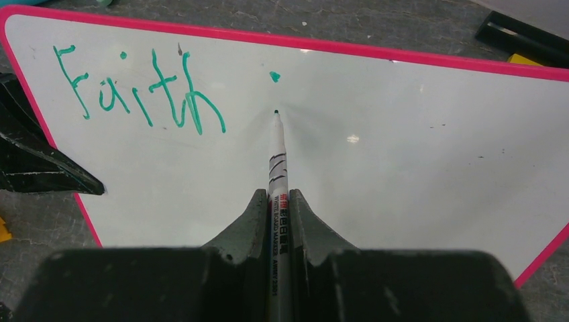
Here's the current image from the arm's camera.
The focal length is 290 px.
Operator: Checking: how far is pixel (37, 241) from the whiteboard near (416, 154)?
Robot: about 48.7 centimeters
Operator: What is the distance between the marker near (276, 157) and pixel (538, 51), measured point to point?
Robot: about 43.7 centimeters
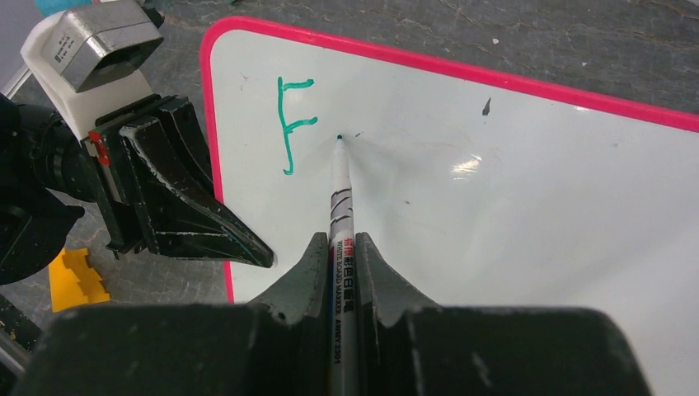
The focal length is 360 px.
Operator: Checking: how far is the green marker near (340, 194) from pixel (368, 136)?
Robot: about 4.4 centimeters
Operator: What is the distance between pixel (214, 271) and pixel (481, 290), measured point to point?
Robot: about 27.8 centimeters
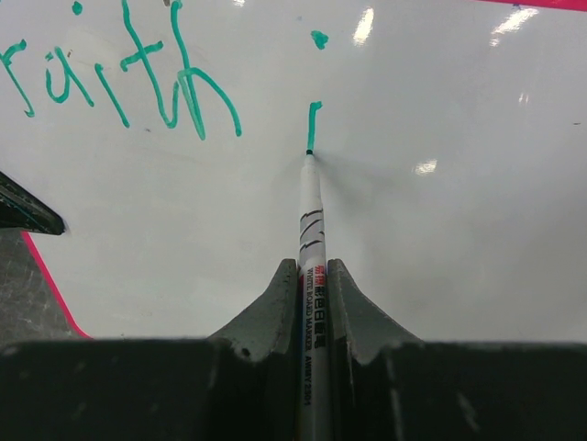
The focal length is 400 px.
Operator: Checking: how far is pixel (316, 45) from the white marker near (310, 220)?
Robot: about 6.8 centimeters
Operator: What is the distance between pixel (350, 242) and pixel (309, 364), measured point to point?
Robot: about 11.7 centimeters
